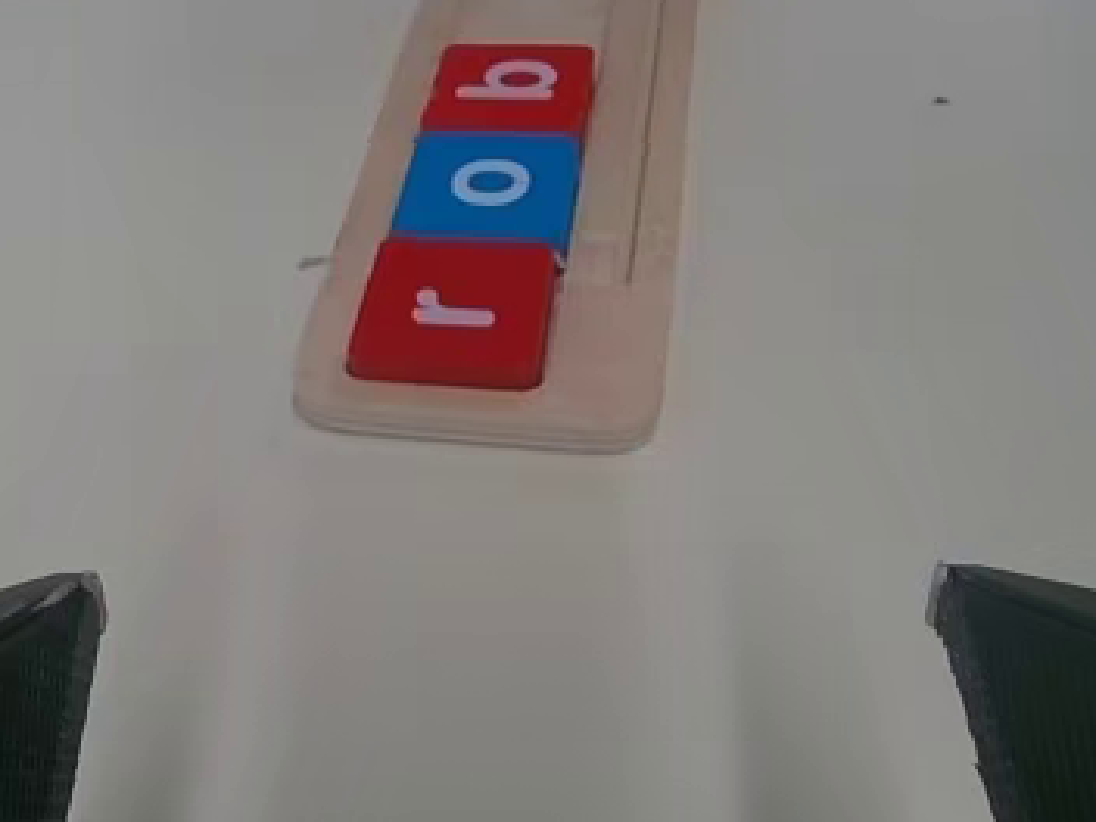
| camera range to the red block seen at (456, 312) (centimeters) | 19.5 |
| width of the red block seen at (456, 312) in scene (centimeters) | 3.0 |
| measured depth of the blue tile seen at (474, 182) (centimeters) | 21.5 |
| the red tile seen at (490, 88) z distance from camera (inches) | 9.2 |
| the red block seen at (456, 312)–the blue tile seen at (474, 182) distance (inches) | 1.3 |
